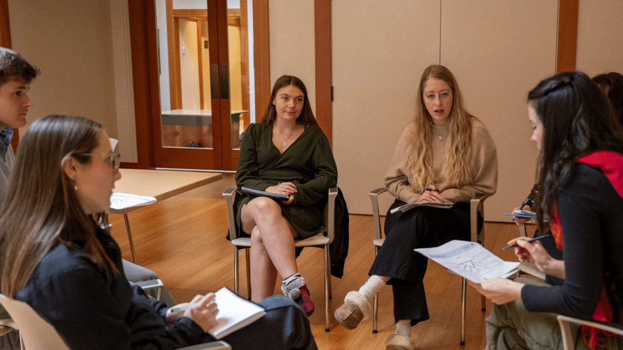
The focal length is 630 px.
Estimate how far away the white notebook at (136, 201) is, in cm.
287.3
